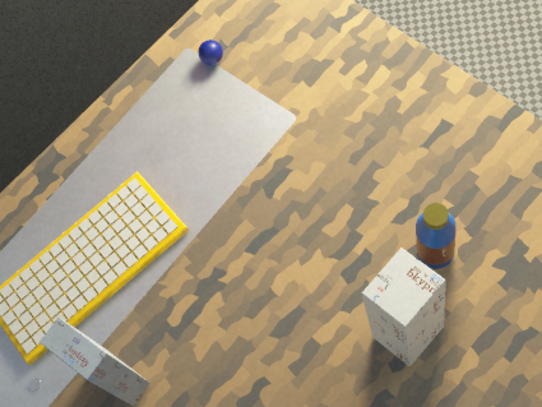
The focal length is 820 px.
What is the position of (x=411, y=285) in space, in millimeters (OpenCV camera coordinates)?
(155, 90, 921)

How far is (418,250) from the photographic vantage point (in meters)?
1.10

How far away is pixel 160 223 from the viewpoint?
3.965 ft

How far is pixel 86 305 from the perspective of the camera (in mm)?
1176

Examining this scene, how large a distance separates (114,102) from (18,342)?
0.41 meters

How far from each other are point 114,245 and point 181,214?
0.11 m

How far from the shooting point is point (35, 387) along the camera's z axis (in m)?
1.15

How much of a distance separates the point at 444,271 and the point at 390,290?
0.22 meters

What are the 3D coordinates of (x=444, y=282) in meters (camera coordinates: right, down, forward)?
(0.191, 0.087, 0.919)

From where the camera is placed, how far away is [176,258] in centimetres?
119.7

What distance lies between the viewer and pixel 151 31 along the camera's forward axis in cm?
170.2

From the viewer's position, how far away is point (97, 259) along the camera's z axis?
1.20 m

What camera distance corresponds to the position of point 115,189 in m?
1.25

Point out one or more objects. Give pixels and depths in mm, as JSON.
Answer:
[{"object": "ball", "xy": [211, 52], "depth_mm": 1290}, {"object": "keyboard", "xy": [86, 264], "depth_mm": 1200}, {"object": "box", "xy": [406, 306], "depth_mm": 912}]

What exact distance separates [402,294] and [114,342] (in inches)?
17.77
